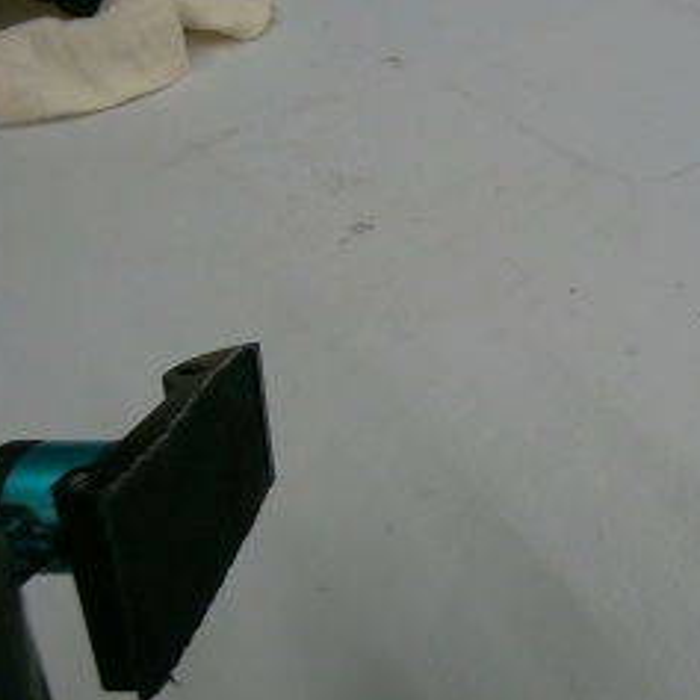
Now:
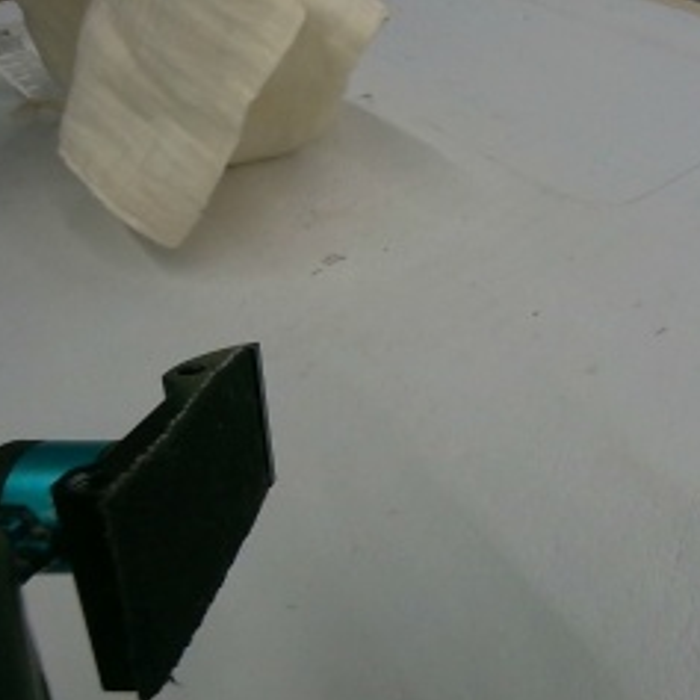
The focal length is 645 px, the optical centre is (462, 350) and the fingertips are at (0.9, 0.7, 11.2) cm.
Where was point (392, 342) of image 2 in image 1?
[424, 316]
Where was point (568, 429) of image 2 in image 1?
[608, 411]
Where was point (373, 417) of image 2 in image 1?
[405, 394]
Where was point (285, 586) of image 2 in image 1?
[315, 567]
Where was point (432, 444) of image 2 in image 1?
[467, 423]
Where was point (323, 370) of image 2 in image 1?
[352, 343]
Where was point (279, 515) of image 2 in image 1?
[308, 493]
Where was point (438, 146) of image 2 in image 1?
[468, 113]
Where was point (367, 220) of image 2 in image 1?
[397, 187]
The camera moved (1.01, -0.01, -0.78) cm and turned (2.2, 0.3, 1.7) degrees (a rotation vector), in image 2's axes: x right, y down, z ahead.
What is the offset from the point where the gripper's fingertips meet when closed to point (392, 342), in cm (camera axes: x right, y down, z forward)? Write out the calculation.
Same point in image 1: (424, 316)
Lens distortion: small
With the camera's turn undone = (424, 316) rotated by (-2.2, -0.3, -1.7) degrees = (420, 342)
Parallax in x = 420 - 392 = 28 px
Pixels from centre = 420 - 462 = -42 px
Depth = (focal length * move right - pixels from centre * move ahead) / parallax = (645 * 1.01 - (-42) * (-0.78)) / 28 = (651.45 - 32.76) / 28 = 618.69 / 28 = 22.1 cm
Right of the camera = (x - centre x) * depth / focal length = (392 - 462) * 22.1 / 645 = -2.4 cm
Down from the camera = (y - centre y) * depth / focal length = (342 - 350) * 22.1 / 645 = -0.3 cm
From the fingertips = (right, down, depth) - fingertips = (-2.4, -0.3, 22.1) - (0.9, 0.7, 11.2) = (-3.3, -1.0, 10.9) cm
Between the fingers? no
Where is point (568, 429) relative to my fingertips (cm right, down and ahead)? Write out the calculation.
Same point in image 1: (608, 411)
Lens distortion: small
With the camera's turn undone = (608, 411) rotated by (-2.2, -0.3, -1.7) degrees = (607, 432)
Parallax in x = 607 - 568 = 39 px
Pixels from centre = 607 - 462 = 145 px
Depth = (focal length * move right - pixels from centre * move ahead) / parallax = (645 * 1.01 - 145 * (-0.78)) / 39 = (651.45 - (-113.1)) / 39 = 764.55 / 39 = 19.6 cm
Right of the camera = (x - centre x) * depth / focal length = (568 - 462) * 19.6 / 645 = 3.2 cm
Down from the camera = (y - centre y) * depth / focal length = (429 - 350) * 19.6 / 645 = 2.4 cm
From the fingertips = (right, down, depth) - fingertips = (3.2, 2.4, 19.6) - (0.9, 0.7, 11.2) = (2.3, 1.7, 8.4) cm
Between the fingers? no
